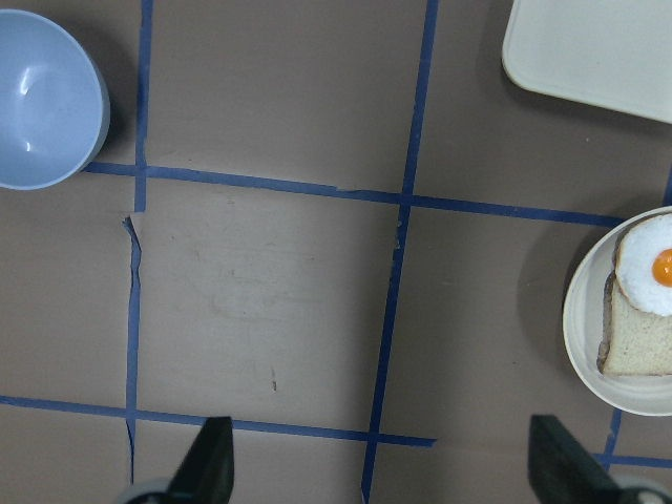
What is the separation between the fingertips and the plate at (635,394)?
415 millimetres from the fingertips.
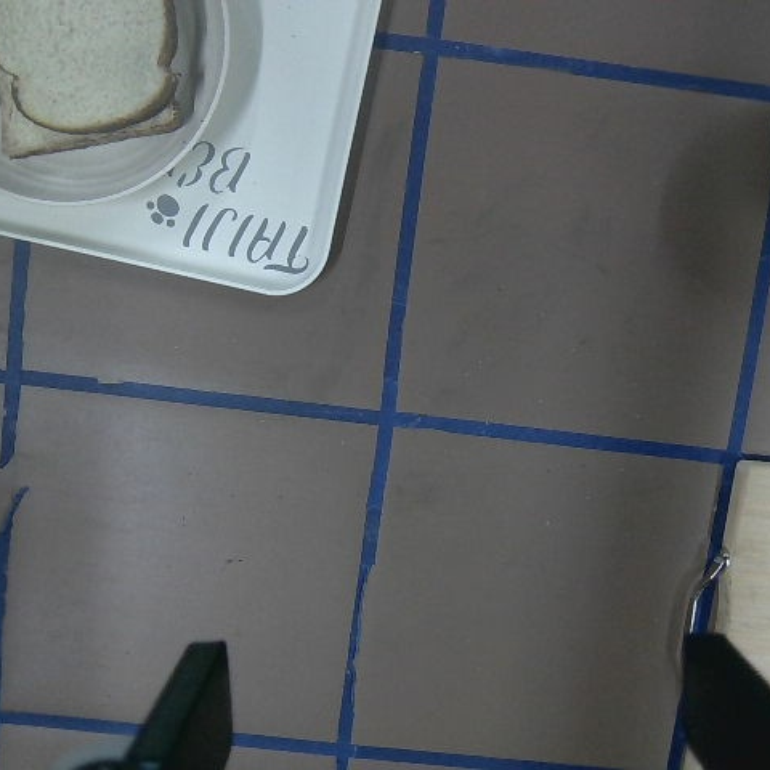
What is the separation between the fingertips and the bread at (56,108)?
418 millimetres from the fingertips.
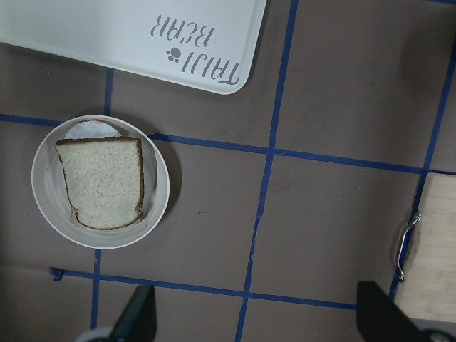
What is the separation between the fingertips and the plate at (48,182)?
441 millimetres from the fingertips.
